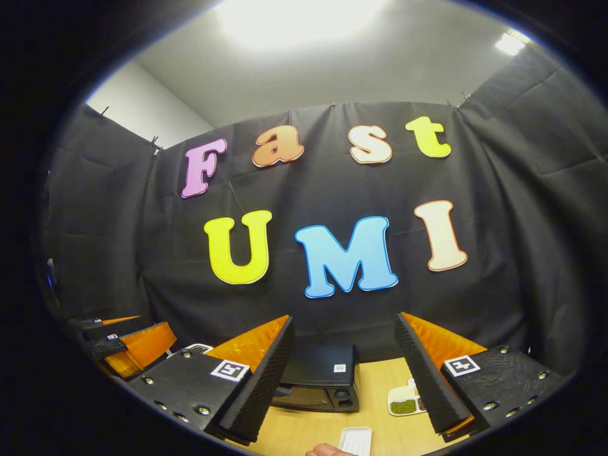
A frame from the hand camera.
**i need the depth for point [237, 137]
Use cm. Tell me briefly.**
91.8 cm.

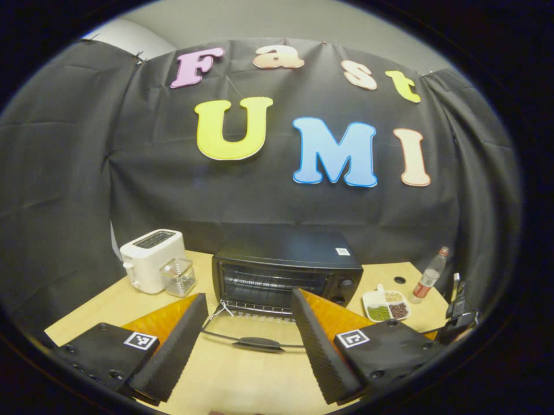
**i need the depth for point [262, 257]
Use cm. Tell me briefly.**
42.4 cm.

